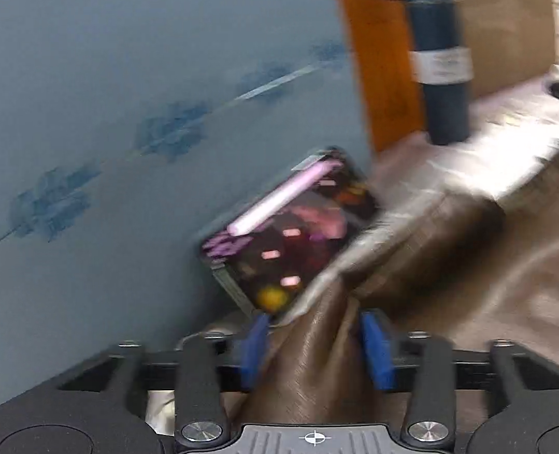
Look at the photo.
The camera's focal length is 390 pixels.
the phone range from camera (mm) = 272
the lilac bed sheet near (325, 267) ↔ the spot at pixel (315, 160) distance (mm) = not in this picture
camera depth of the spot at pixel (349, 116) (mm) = 353
